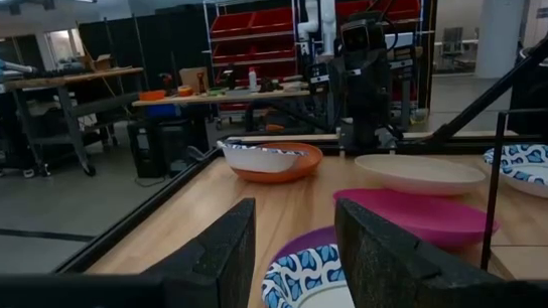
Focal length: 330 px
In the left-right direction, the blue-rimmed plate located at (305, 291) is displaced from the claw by 2.3 cm to the right.
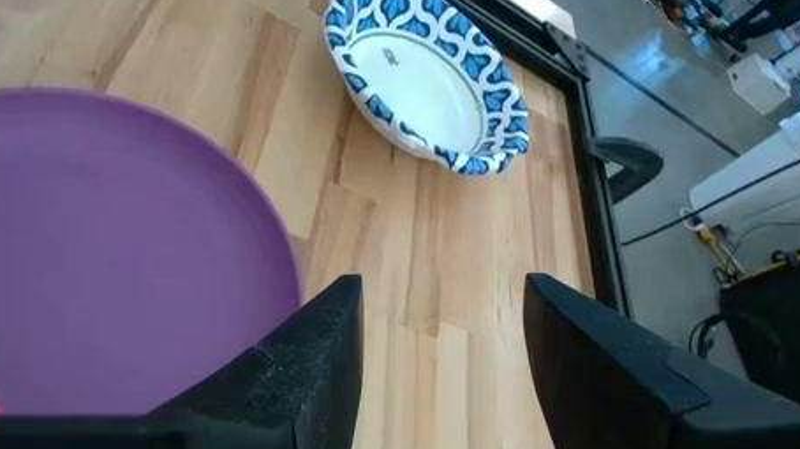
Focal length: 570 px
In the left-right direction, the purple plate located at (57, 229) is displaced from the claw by 16.4 cm to the left.
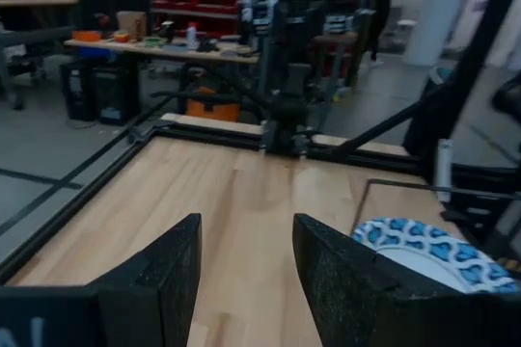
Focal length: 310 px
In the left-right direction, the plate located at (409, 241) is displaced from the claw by 23.8 cm to the right.
